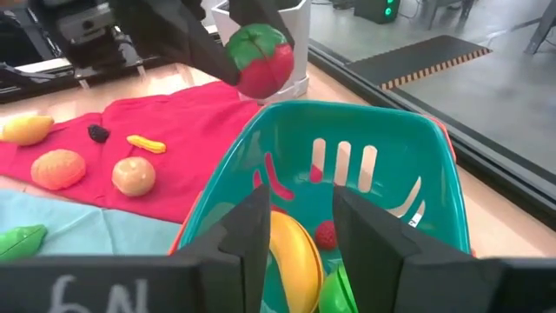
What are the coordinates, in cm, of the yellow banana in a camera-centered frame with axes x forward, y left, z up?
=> [22.6, -1.2, -7.8]
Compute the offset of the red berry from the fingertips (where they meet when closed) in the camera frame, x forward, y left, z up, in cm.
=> [15.2, -3.6, -5.5]
